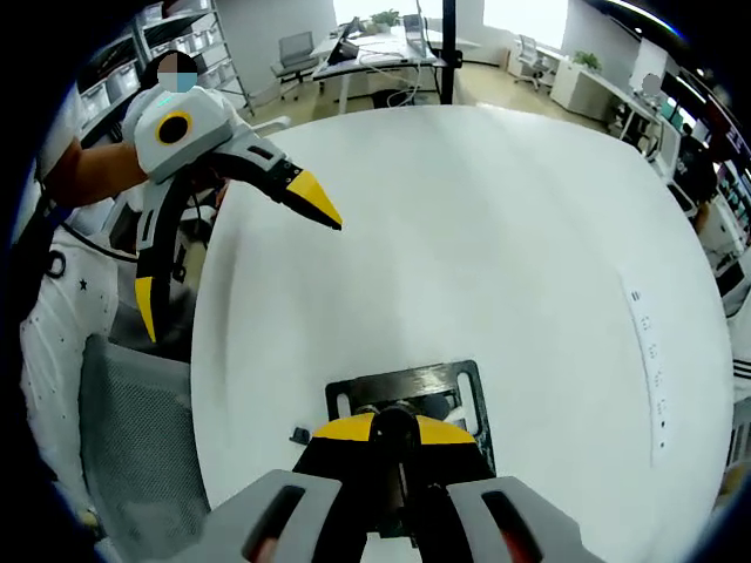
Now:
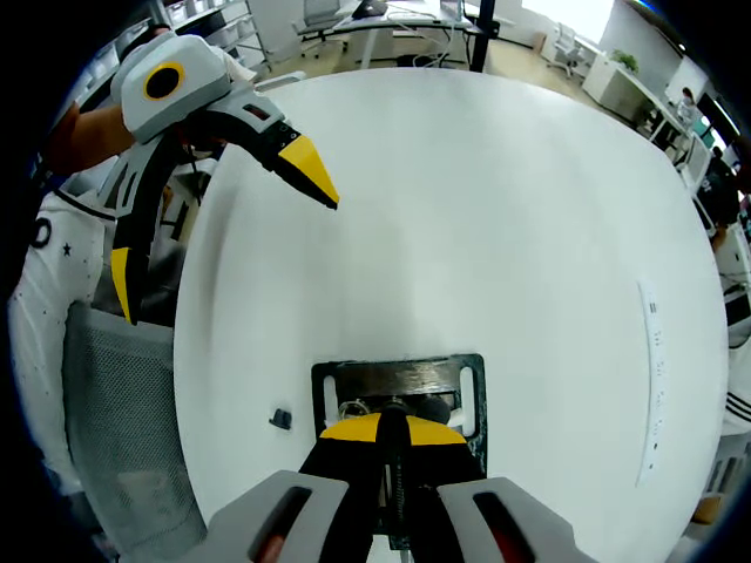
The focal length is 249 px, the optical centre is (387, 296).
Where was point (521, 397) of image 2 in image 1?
[518, 393]
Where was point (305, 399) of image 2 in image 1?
[321, 416]
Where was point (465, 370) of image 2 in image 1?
[461, 375]
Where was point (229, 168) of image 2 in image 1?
[234, 205]
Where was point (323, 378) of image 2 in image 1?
[336, 396]
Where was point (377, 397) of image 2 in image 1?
[385, 401]
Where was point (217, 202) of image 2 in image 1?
[225, 237]
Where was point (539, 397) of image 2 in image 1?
[535, 392]
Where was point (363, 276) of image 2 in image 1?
[364, 299]
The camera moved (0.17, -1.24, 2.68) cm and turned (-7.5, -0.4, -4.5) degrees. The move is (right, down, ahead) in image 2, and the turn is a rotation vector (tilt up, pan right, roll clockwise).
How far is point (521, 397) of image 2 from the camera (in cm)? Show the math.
In image 1: (518, 393)
Lens distortion: too large to triangulate
Depth by eye ≈ 17.7 cm
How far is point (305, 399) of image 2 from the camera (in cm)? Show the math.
In image 1: (321, 416)
Lens distortion: too large to triangulate
Depth by eye ≈ 18.5 cm
